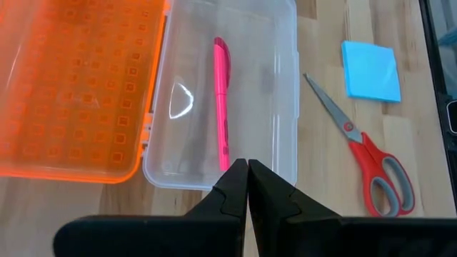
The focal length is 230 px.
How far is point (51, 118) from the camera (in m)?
0.204
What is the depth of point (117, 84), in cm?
22.5
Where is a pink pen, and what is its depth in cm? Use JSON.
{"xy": [222, 93], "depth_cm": 23.5}
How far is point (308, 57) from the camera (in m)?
0.288
